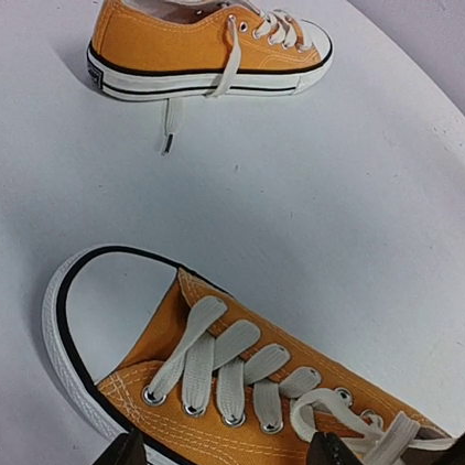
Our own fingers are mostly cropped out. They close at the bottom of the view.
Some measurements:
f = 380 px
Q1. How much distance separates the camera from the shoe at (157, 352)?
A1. Around 14.5 centimeters

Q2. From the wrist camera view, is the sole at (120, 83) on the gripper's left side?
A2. Yes

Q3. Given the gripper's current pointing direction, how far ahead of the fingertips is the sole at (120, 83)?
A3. Around 19.6 centimeters

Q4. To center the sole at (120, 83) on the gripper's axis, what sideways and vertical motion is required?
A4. 7.7 centimeters left, 9.6 centimeters up

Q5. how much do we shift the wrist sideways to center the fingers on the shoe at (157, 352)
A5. 3.0 centimeters left

